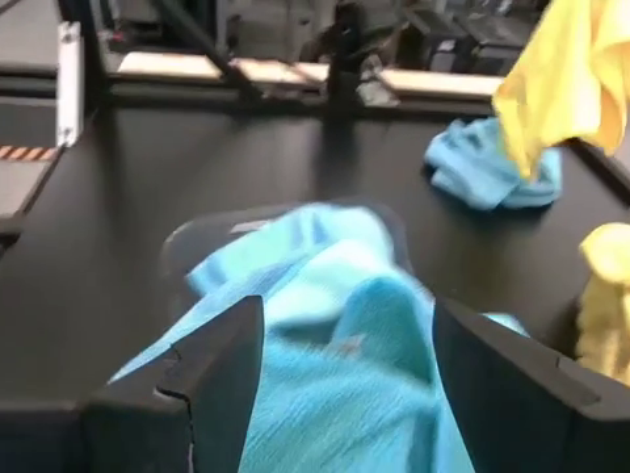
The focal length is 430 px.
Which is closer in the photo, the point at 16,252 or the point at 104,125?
the point at 16,252

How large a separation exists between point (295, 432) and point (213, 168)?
1.333ft

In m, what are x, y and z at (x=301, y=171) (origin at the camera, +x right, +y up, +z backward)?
(-0.018, 0.081, -0.536)

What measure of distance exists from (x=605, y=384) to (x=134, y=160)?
532 millimetres

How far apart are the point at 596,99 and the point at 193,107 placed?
1.633 ft

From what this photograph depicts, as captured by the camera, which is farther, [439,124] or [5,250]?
[439,124]

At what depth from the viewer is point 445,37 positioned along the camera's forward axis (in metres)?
2.155

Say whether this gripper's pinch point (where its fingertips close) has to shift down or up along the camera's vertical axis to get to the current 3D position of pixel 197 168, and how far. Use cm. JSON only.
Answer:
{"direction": "up", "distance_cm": 10.1}

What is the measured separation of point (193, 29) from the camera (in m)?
0.559

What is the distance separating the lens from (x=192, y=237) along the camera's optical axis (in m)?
0.292

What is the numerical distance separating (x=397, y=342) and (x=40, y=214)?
0.398m

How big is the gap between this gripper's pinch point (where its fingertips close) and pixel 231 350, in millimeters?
42

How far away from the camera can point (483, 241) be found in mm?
480

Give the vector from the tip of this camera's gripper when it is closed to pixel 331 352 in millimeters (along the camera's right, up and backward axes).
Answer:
(-2, -32, -78)

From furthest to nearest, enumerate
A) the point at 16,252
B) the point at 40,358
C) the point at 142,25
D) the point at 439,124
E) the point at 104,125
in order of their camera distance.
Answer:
the point at 142,25 > the point at 439,124 > the point at 104,125 > the point at 16,252 > the point at 40,358

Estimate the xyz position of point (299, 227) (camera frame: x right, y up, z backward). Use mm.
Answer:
(-10, 6, -288)

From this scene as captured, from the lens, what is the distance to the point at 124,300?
367 millimetres

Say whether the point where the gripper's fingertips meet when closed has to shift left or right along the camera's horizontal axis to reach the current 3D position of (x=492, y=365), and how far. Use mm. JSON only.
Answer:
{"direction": "right", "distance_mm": 23}

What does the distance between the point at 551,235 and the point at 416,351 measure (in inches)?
15.14

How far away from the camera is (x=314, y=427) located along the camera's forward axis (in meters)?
0.165

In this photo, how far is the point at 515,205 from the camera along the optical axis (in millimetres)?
527

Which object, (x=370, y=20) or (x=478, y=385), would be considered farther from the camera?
(x=370, y=20)

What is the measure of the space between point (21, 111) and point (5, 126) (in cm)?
15.6

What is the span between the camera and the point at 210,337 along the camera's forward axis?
79 millimetres

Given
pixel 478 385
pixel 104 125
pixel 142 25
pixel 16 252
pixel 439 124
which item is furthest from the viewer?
pixel 142 25

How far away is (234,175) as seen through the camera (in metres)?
0.513

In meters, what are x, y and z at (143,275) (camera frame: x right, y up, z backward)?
(-0.157, -0.036, -0.389)
